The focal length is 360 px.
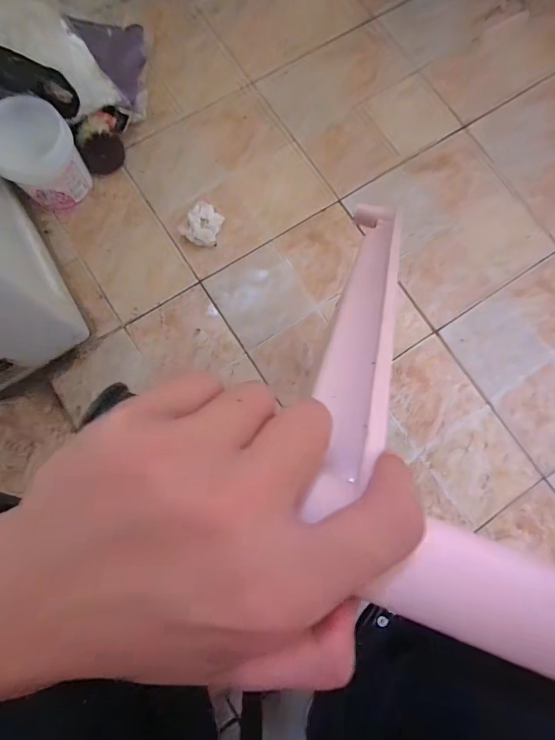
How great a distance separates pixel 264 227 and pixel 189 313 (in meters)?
0.206

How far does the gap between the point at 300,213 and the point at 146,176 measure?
0.941ft

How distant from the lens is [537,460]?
59.9 cm

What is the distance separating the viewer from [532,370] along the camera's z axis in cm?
62.6

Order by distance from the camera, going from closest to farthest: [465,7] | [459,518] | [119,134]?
1. [459,518]
2. [119,134]
3. [465,7]

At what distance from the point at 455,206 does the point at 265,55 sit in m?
0.477

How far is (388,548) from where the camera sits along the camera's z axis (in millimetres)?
94

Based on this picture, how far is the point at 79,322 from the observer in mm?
580

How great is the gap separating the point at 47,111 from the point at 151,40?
0.313 m

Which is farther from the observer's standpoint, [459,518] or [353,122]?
[353,122]

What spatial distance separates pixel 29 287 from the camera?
469mm

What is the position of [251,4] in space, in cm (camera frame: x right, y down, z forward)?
(-5.4, -74.4, 73.0)

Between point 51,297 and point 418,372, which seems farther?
point 418,372

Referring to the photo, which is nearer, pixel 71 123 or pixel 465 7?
pixel 71 123

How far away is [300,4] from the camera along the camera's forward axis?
0.729 metres

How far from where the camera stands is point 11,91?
1.728ft

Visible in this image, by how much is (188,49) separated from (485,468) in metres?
0.940

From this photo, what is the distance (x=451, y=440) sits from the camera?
1.968ft

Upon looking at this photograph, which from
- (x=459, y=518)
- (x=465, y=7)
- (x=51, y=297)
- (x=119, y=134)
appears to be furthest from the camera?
(x=465, y=7)

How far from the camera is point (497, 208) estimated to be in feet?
2.212

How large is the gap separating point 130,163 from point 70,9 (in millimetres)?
294

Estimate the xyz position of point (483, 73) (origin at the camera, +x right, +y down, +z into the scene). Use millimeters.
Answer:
(410, -590, 714)

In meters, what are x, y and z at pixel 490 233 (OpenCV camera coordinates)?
(0.392, -0.252, 0.661)
